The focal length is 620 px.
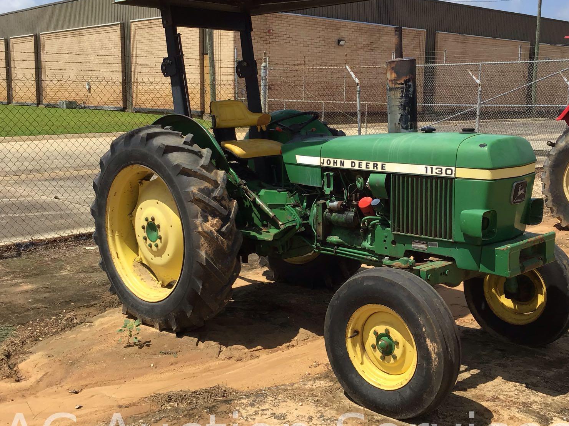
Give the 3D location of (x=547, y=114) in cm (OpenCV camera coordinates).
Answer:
(1197, -449, 2784)

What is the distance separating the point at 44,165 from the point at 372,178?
9.93m

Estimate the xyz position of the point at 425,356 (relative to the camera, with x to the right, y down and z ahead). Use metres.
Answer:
(0.71, 0.72, 3.12)

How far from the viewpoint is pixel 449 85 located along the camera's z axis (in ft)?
86.5

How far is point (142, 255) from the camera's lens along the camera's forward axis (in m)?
4.83

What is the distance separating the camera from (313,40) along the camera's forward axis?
21.4 metres

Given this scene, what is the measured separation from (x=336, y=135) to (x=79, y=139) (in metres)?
12.5

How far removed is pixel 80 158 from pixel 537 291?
1093 centimetres

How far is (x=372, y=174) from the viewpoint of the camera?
403cm

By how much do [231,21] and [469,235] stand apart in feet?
9.10

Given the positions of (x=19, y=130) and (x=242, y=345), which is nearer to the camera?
(x=242, y=345)

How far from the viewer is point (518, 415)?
10.9 ft

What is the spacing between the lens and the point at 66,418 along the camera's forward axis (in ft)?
11.0

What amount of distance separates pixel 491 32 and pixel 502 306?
95.1 ft

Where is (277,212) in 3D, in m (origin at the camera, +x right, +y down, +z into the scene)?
(-0.05, 0.00, 4.42)

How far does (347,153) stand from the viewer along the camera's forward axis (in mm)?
4170

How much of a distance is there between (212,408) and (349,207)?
161cm

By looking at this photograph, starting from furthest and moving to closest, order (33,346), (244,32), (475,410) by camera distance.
(244,32)
(33,346)
(475,410)

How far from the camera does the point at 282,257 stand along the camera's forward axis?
4.66 metres

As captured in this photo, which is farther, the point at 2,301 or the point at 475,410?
the point at 2,301

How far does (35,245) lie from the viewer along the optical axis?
21.5 ft

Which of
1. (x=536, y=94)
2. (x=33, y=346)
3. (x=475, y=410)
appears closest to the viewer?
(x=475, y=410)

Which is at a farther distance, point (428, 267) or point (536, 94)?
point (536, 94)
